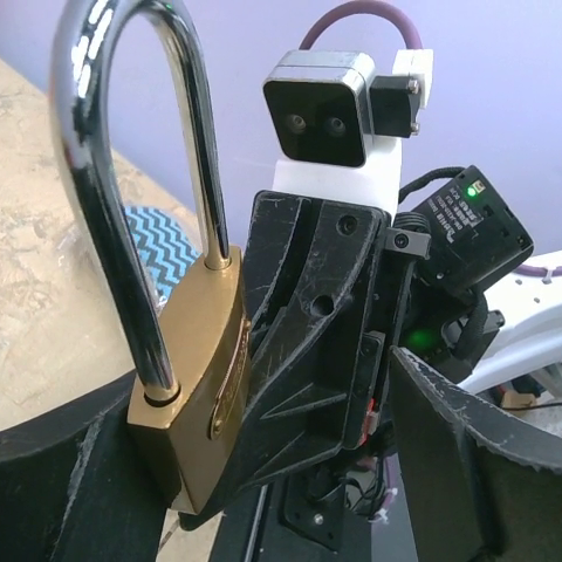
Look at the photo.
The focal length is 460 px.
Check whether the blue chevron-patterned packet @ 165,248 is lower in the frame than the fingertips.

No.

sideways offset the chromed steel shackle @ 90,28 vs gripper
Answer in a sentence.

The horizontal offset in the image from the tool tip to the chromed steel shackle @ 90,28 is 2.1 cm left.

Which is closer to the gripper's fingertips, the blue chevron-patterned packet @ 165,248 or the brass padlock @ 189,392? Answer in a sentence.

Between the blue chevron-patterned packet @ 165,248 and the brass padlock @ 189,392, the end effector is closest to the brass padlock.

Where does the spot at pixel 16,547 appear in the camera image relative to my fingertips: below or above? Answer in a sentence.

The spot at pixel 16,547 appears below the fingertips in the camera image.

